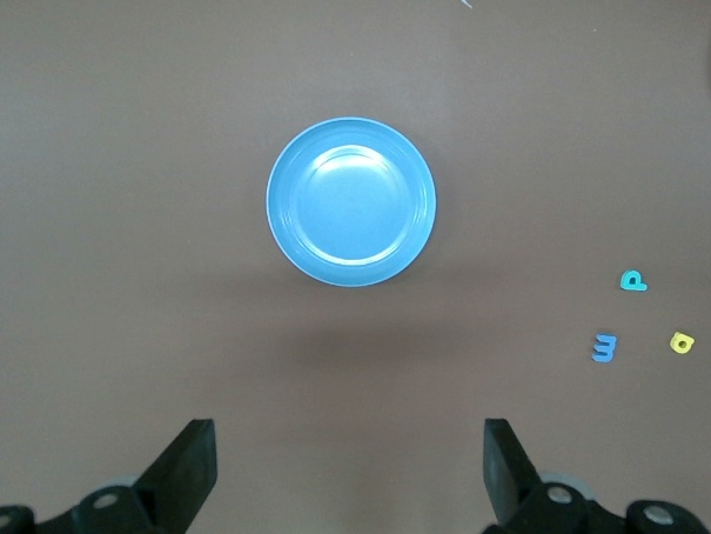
**Question:** What's the spacing between the jaw tips and the blue plate at (350,193)?
A) 65.3 cm B) 40.9 cm
**Answer:** B

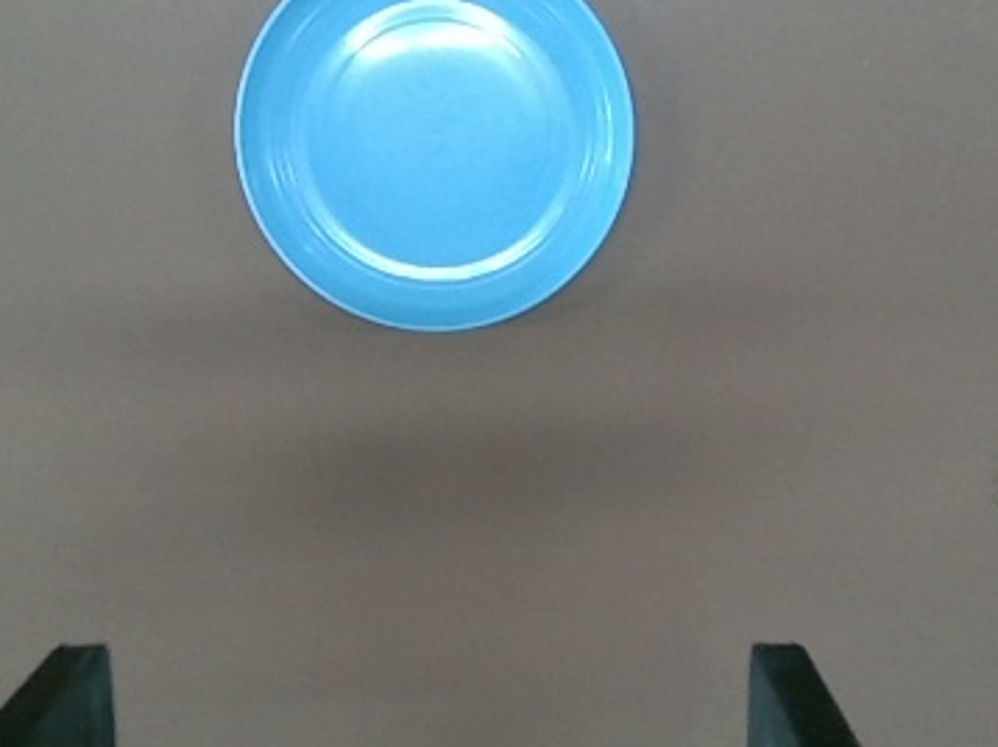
**Question:** What's the spacing between the jaw tips and the blue plate at (433,124)?
A) 41.2 cm B) 85.5 cm C) 177.3 cm D) 367.5 cm
**Answer:** A

